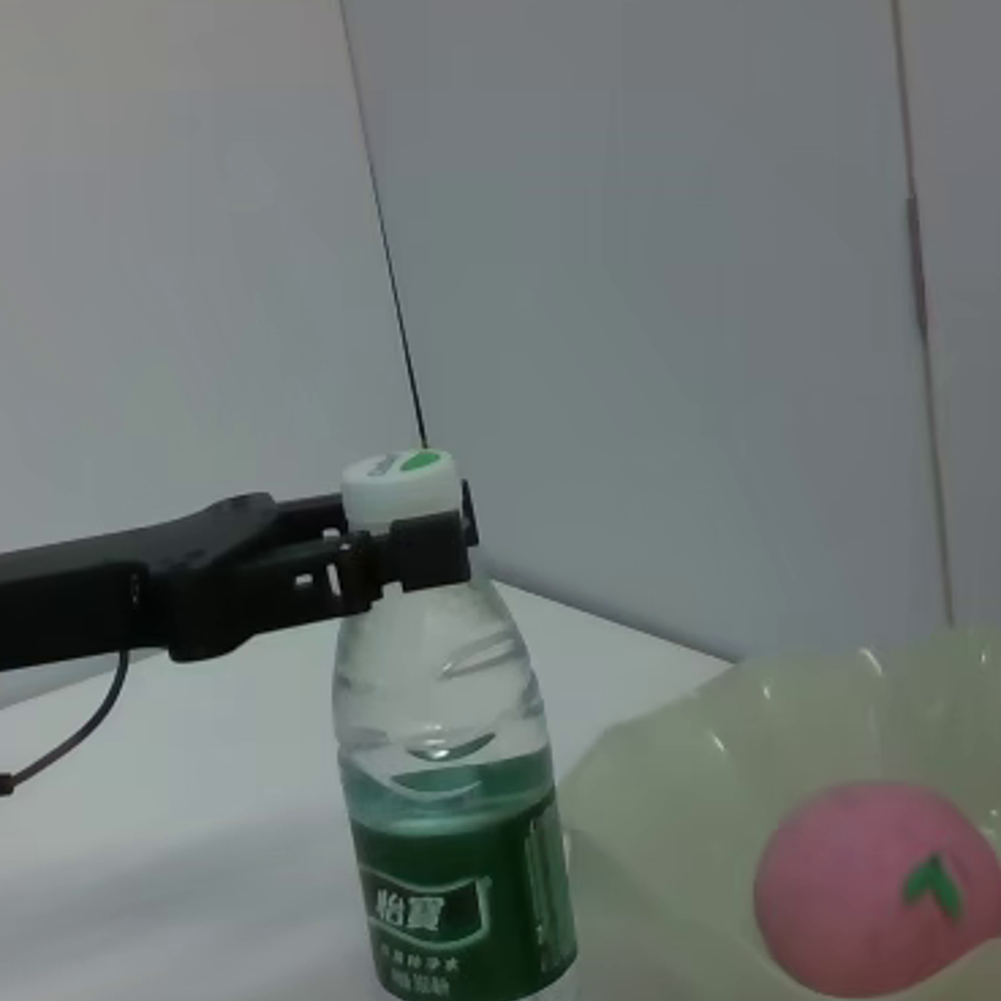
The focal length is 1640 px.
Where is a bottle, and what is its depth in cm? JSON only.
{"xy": [436, 697], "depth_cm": 43.2}
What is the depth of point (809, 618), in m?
0.67
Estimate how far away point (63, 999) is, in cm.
56.3
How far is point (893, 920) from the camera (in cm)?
43.8
